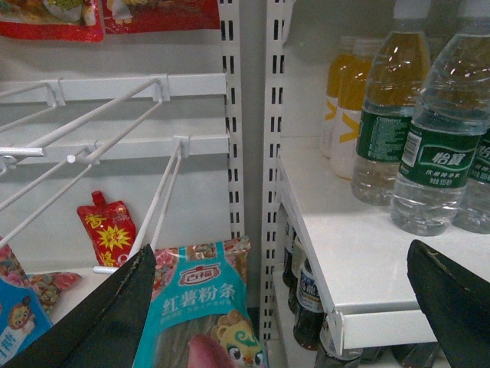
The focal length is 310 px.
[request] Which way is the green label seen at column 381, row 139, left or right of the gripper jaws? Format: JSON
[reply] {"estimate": "right"}
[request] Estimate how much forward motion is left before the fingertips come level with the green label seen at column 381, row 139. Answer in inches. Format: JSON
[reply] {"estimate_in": 9.7}
